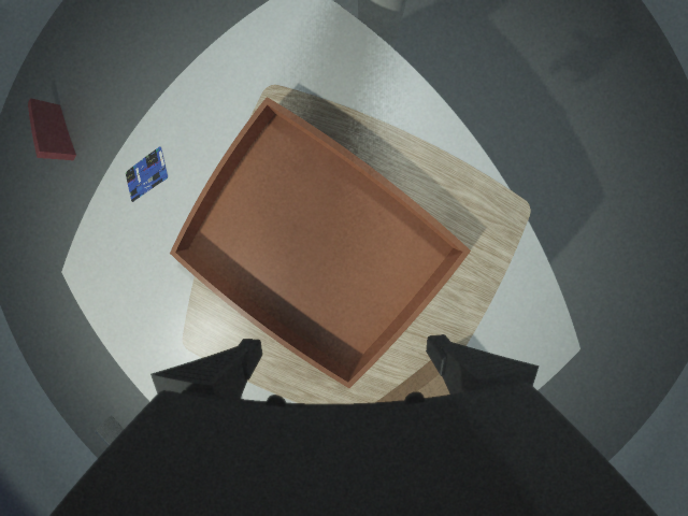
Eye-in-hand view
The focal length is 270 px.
Question: Which of these is closer to the viewer: pixel (615, 253) or the tray @ (314, 245)?
Answer: the tray @ (314, 245)

Question: Please tell me the depth of the card @ (146, 174) as seen from the camera.
Answer: approx. 31cm

Question: Could you estimate how far pixel (303, 303) is from the camera?
Answer: approx. 33cm

Question: How far from the camera would you say pixel (526, 296) is?
Answer: approx. 32cm

Question: Is pixel (374, 301) less than 60cm away from where the picture was taken? True or false?
Answer: true

Question: Say the depth of pixel (285, 205).
Answer: approx. 31cm

